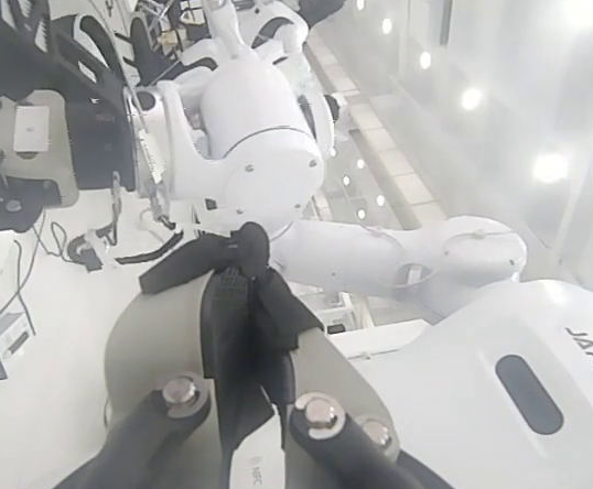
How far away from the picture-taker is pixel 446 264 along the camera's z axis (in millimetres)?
523

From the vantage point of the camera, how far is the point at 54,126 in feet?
1.01

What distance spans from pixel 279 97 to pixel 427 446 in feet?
0.93

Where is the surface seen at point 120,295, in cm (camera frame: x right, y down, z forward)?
(-106.5, 32.0, 283.8)

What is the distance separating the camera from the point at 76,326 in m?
2.20

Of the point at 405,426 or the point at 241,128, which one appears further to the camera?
the point at 405,426

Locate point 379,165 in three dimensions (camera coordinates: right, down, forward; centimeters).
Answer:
(88.2, -83.0, 561.7)

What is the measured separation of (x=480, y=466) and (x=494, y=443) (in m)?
0.02

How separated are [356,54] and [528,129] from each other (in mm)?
2611

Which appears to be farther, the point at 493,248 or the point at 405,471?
the point at 493,248

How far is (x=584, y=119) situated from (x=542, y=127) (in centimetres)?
39.4

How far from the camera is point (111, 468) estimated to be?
0.245 ft

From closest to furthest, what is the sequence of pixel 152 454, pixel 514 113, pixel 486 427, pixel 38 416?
pixel 152 454, pixel 486 427, pixel 38 416, pixel 514 113

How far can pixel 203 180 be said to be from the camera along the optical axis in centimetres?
33.3

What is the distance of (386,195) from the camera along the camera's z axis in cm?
536.5

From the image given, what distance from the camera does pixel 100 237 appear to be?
2758mm

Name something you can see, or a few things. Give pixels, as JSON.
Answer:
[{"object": "black zip tie strip", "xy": [252, 246]}]

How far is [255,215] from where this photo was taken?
0.37m
